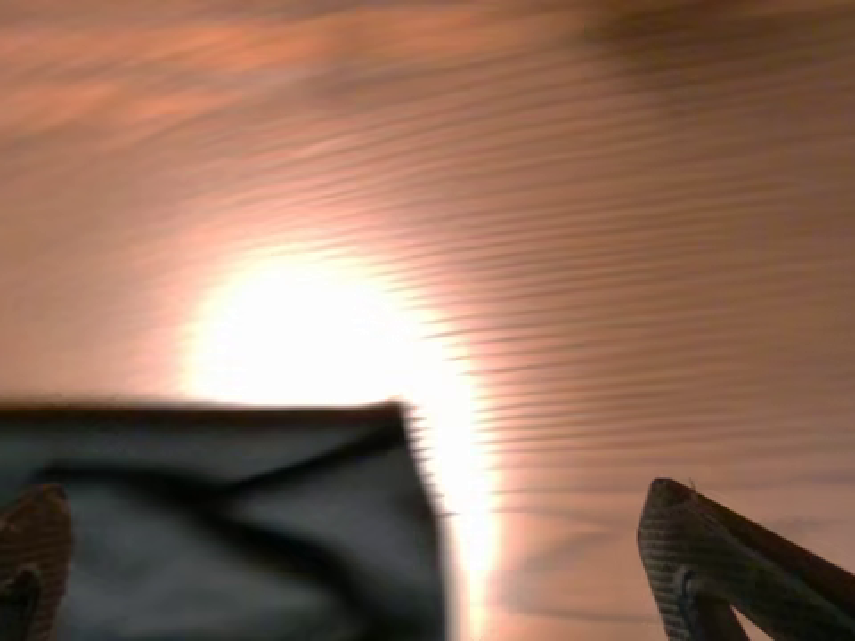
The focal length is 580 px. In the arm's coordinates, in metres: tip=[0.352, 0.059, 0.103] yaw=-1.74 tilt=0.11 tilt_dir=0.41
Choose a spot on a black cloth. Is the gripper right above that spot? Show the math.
Black cloth: pixel (252, 513)
Spot straight below the gripper: (372, 308)
Error right in the image ≈ -0.049 m
Error up in the image ≈ -0.093 m
Image right, in the arm's axes = (cos(yaw), sin(yaw)) = (cos(-1.74), sin(-1.74)) = (-0.168, -0.986)
Image up, in the arm's axes = (-sin(yaw), cos(yaw)) = (0.986, -0.168)
Move = error right · image right + error up · image up = -0.049 · (-0.168, -0.986) + (-0.093) · (0.986, -0.168) = (-0.083, 0.064) m
New position = tip + move = (0.352, 0.059) + (-0.083, 0.064) = (0.269, 0.123) m
Length of the move = √((-0.083)² + 0.064²) = 0.105 m
Lined up (within 0.02 m)? 0.105 ≥ 0.02, so no
